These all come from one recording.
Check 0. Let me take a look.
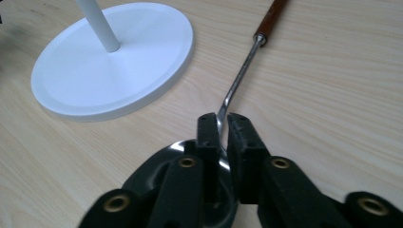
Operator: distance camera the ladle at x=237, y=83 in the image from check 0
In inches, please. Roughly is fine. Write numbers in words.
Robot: Eight inches
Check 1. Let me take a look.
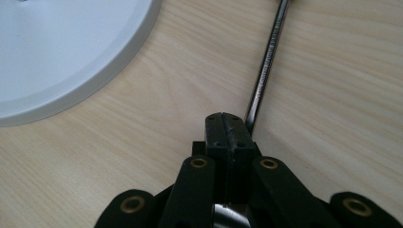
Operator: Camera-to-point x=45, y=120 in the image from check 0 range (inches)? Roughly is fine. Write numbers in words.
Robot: Nine inches
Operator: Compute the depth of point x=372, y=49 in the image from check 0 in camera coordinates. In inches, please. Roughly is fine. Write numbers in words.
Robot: Eight inches
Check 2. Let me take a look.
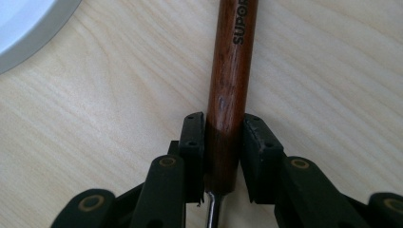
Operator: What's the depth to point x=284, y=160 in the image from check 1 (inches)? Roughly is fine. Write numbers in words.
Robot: Four inches
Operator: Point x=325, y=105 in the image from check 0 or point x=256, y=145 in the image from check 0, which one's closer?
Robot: Point x=256, y=145 in the image from check 0
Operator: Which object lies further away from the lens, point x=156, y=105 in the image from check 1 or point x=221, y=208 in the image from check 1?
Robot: Point x=156, y=105 in the image from check 1
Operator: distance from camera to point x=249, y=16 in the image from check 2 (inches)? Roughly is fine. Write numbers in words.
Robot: Three inches
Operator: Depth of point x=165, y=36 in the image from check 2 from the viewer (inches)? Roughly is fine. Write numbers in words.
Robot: Four inches
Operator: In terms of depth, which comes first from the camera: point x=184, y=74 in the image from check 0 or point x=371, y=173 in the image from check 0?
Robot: Point x=371, y=173 in the image from check 0
